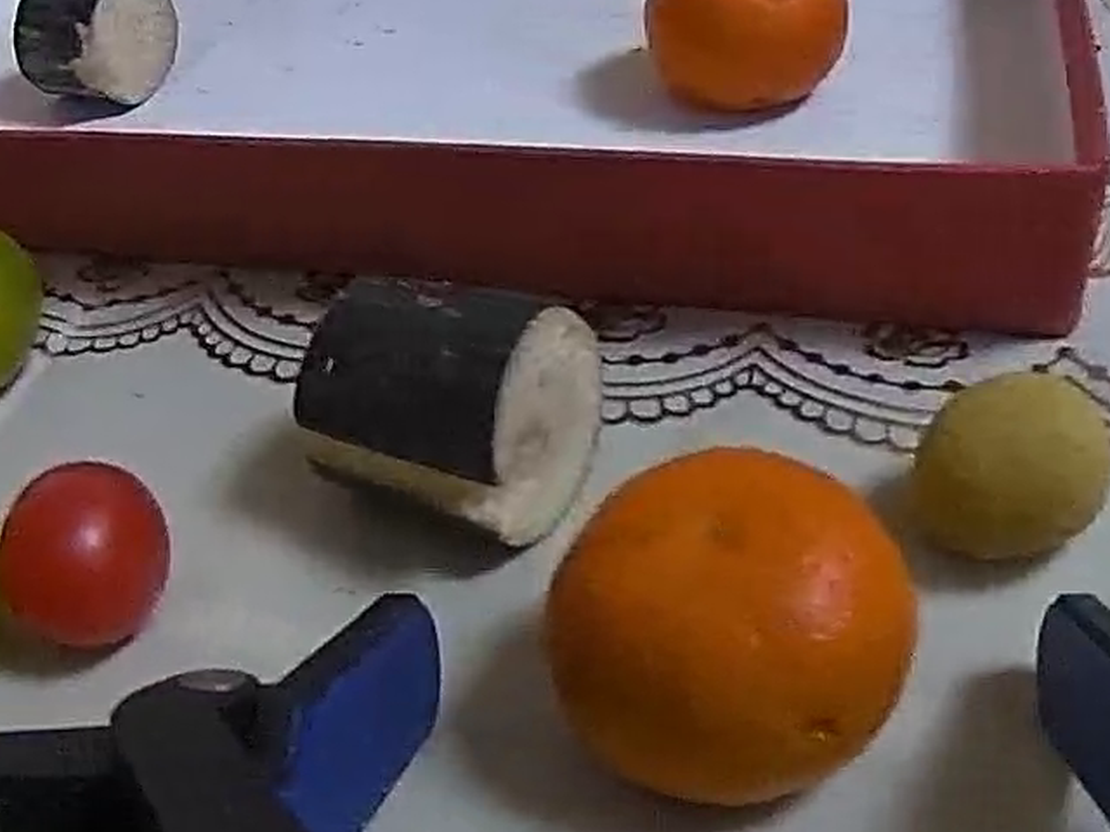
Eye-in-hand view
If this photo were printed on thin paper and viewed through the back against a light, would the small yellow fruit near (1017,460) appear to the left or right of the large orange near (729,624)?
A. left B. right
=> A. left
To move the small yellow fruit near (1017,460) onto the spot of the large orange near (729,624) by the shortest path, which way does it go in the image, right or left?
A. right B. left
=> B. left
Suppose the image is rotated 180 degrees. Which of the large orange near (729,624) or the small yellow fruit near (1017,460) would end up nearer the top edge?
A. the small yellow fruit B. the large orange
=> B. the large orange
